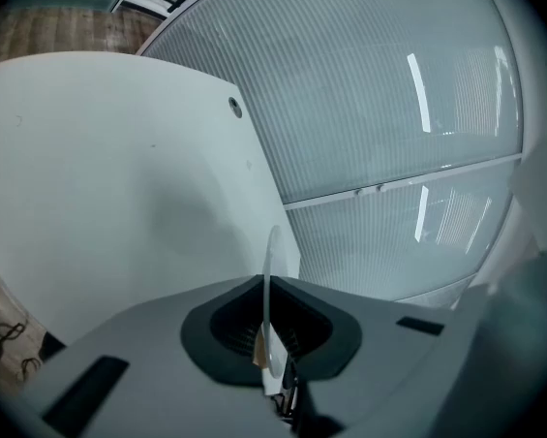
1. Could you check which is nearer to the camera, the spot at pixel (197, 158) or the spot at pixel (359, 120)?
the spot at pixel (197, 158)
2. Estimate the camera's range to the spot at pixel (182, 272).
161 mm
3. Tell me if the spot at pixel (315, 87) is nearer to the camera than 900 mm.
yes
